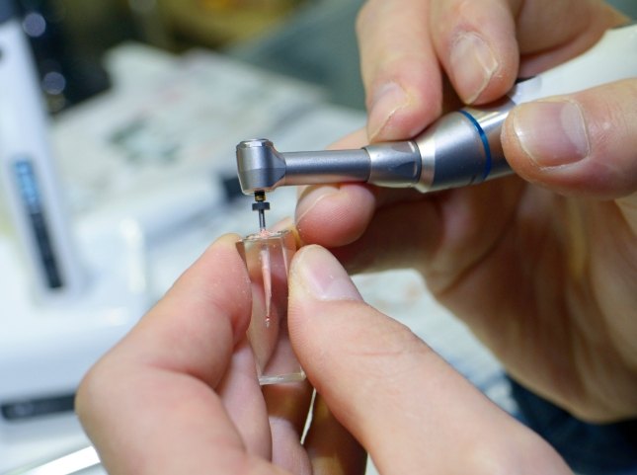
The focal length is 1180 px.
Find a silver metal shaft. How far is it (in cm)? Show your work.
Location: (389, 161)
Edge pixels: (239, 175), (500, 145)
Apparent size = sqrt((500 - 239)^2 + (175 - 145)^2) = 263 px
True size ≈ 5.4 cm
Depth = focal length * true size / apparent size = 1180 * 5.4 / 263 = 24.2 cm
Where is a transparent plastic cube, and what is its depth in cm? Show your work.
Location: (271, 305)
Edge pixels: (265, 232), (277, 382)
Apparent size = sqrt((277 - 265)^2 + (382 - 232)^2) = 150 px
True size ≈ 3.0 cm
Depth = focal length * true size / apparent size = 1180 * 3.0 / 150 = 23.6 cm
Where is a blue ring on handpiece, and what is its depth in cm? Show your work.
Location: (483, 143)
Edge pixels: (465, 111), (490, 172)
Apparent size = sqrt((490 - 465)^2 + (172 - 111)^2) = 66 px
True size ≈ 1.4 cm
Depth = focal length * true size / apparent size = 1180 * 1.4 / 66 = 25.0 cm
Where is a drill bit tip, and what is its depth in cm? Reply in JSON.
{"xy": [261, 208], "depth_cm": 23.2}
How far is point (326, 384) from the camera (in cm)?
21.1
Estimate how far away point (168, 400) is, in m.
0.199
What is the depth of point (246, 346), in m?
0.230
